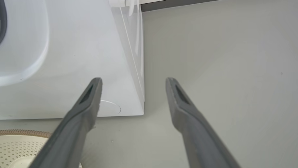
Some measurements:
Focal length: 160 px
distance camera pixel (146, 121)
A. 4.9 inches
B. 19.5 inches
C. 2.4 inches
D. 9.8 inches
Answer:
B
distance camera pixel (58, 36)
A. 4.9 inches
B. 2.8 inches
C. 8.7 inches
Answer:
C
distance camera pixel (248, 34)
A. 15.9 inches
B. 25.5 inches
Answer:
B
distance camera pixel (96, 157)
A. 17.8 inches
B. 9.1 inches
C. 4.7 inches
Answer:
A
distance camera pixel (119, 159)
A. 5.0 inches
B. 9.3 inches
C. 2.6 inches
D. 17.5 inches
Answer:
D
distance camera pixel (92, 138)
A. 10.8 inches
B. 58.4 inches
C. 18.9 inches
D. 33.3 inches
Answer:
C
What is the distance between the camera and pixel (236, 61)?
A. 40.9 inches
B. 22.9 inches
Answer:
B
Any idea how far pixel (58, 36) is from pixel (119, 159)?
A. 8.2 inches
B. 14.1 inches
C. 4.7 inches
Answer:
B
